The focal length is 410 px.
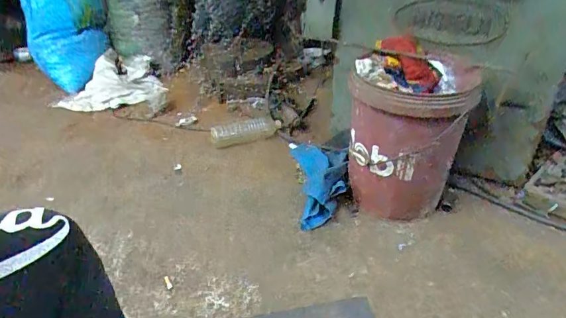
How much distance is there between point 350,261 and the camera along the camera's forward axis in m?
0.975

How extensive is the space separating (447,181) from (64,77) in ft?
4.554

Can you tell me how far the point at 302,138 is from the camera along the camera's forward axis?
1534 mm

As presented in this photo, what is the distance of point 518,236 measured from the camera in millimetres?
1019

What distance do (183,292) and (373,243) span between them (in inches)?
18.54

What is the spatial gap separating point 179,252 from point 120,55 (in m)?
0.954

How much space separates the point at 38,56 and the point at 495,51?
1515 millimetres

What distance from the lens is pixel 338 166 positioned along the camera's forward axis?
1179 mm

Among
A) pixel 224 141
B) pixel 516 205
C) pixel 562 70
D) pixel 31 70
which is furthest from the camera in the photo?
pixel 31 70

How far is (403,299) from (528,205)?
48.7 centimetres

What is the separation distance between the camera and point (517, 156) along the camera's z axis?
3.659 ft

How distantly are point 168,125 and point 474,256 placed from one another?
1.007 m

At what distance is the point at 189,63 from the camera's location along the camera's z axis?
4.417 feet

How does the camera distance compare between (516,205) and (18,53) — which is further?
(18,53)

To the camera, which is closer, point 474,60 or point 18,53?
point 474,60

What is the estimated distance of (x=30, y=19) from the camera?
4.968ft

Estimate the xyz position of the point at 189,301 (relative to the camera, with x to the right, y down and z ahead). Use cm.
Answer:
(-21.0, 32.0, 91.8)

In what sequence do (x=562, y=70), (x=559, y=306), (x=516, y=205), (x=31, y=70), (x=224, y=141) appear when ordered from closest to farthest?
1. (x=559, y=306)
2. (x=562, y=70)
3. (x=516, y=205)
4. (x=224, y=141)
5. (x=31, y=70)

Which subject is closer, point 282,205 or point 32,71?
point 282,205

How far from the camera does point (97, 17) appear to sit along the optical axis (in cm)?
143.4

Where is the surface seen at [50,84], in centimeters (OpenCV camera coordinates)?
(-89.0, -28.5, 155.7)

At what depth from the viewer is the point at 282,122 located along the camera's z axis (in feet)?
4.823

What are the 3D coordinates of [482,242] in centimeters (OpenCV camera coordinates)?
(49.0, 20.4, 100.2)
